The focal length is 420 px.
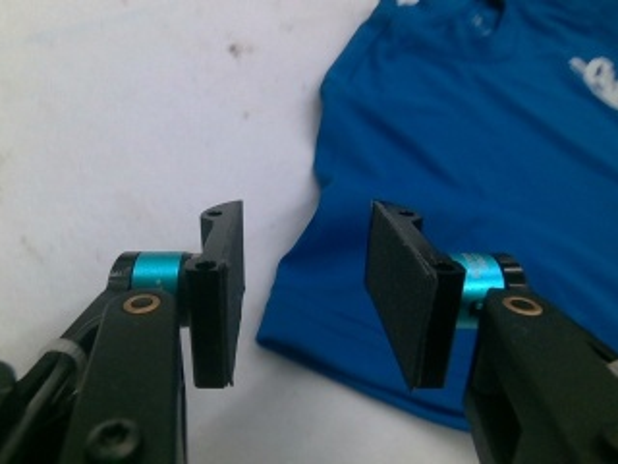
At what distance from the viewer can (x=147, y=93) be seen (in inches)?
6.64

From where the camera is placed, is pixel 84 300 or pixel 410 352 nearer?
pixel 410 352

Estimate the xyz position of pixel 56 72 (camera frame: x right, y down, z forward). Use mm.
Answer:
(-101, -64, 158)

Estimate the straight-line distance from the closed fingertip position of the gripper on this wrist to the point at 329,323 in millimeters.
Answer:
39

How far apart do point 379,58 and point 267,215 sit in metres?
0.127

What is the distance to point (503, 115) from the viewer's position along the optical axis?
0.247m

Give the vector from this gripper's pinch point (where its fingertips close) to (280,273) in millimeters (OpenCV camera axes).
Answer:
(-9, 7, 33)

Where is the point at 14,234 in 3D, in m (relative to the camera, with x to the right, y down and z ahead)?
(-0.091, 0.001, 0.121)

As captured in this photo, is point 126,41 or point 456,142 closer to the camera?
point 126,41

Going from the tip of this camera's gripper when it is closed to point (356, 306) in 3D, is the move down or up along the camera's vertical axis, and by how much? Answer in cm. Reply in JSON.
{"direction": "down", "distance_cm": 1.9}

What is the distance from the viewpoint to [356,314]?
150mm

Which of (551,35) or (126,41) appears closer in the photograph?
(126,41)

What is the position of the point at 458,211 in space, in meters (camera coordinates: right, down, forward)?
(0.064, -0.009, 0.186)

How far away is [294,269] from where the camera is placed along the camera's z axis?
15.0cm

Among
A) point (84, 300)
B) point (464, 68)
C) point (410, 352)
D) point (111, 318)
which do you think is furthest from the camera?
point (464, 68)

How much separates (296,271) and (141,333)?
0.090m

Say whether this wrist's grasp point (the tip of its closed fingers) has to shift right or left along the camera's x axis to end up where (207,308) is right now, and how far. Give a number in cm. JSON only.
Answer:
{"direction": "left", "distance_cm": 1.8}

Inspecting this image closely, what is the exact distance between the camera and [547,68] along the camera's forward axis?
11.57 inches

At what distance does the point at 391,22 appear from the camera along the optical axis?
0.788 ft

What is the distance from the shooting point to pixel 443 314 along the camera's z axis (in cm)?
8.0

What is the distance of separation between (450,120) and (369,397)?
0.154 m

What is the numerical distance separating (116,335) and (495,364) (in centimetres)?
6.0

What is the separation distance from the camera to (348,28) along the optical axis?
0.807ft

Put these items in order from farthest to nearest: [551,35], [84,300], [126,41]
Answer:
[551,35], [126,41], [84,300]

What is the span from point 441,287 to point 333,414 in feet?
0.229

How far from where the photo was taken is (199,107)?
17.4 centimetres
